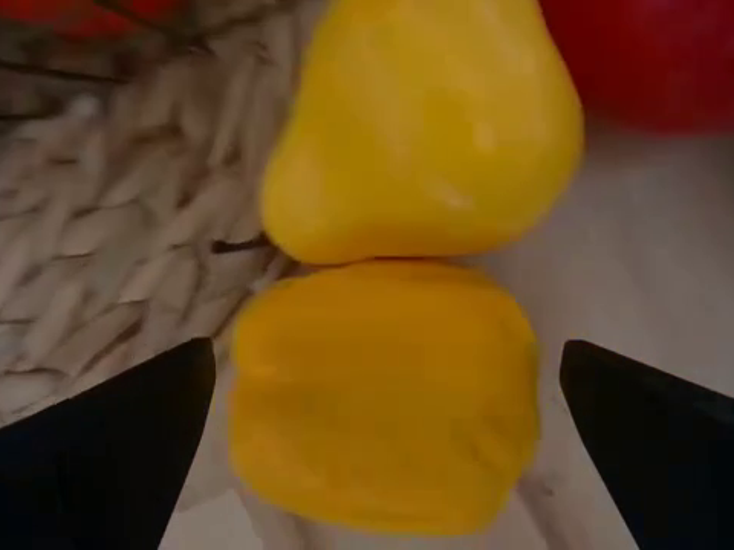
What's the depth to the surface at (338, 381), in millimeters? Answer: 108 millimeters.
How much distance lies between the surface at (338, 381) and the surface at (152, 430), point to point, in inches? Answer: 1.7 inches.
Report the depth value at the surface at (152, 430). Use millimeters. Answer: 77 millimeters.
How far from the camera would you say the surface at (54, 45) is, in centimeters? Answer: 16.5 centimeters.
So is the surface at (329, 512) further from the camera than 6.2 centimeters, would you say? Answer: Yes.
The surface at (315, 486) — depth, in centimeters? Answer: 10.7 centimeters.
